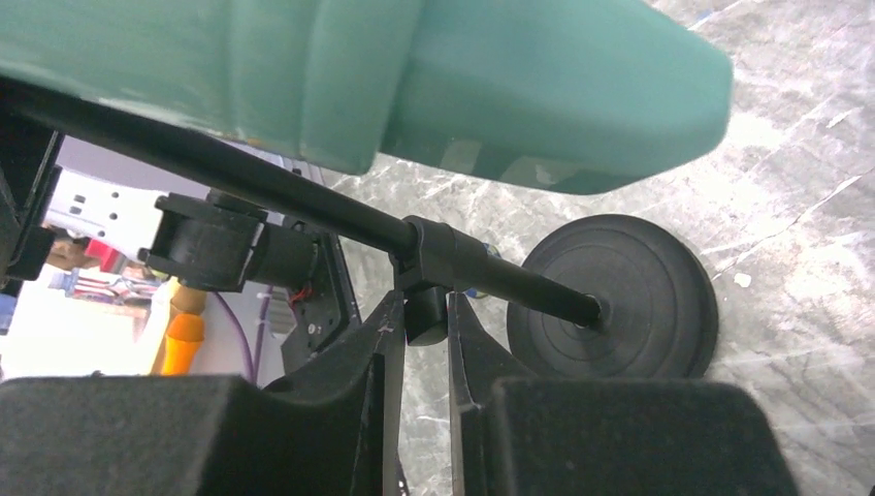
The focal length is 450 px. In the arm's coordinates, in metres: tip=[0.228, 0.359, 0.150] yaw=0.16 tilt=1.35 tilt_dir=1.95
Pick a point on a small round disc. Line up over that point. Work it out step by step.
Small round disc: pixel (612, 255)
Where the gripper would land: (610, 352)
Offset right in the image ≈ 0.010 m
Offset up in the image ≈ 0.052 m
Image right, in the arm's axes = (cos(yaw), sin(yaw)) = (cos(0.16), sin(0.16)) = (0.987, 0.159)
Image up, in the arm's axes = (-sin(yaw), cos(yaw)) = (-0.159, 0.987)
Move = offset right · image right + offset up · image up = 0.010 · (0.987, 0.159) + 0.052 · (-0.159, 0.987) = (0.002, 0.053) m
Goal = tip + move = (0.228, 0.359) + (0.002, 0.053) = (0.230, 0.412) m
Distance to move = √(0.002² + 0.053²) = 0.053 m
Lined up to begin with (within 0.02 m)? 0.053 ≥ 0.02, so no
